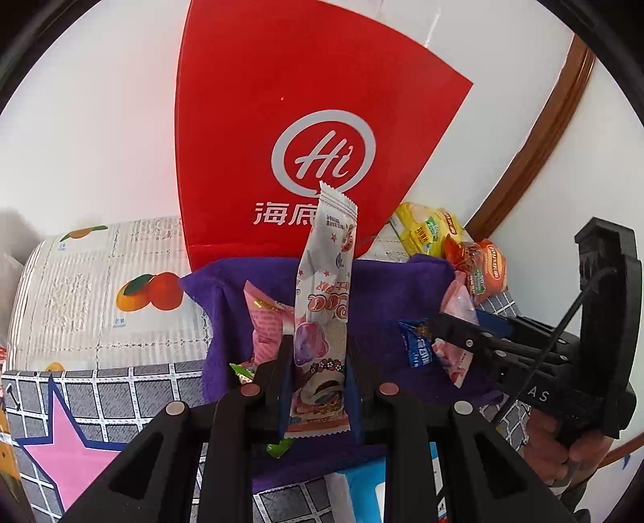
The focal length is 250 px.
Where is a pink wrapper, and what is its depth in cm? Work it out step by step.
Pixel: (323, 287)
Edges: (295, 309), (347, 313)
Size in the image = sqrt((347 - 295)^2 + (313 - 309)^2) = 52 px
Real size ≈ 2.1 cm
Depth = focal length * real size / size in the image = 250 * 2.1 / 52 = 10.1 cm
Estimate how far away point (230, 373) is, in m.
0.180
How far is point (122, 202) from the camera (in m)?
0.239
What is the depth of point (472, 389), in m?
0.253
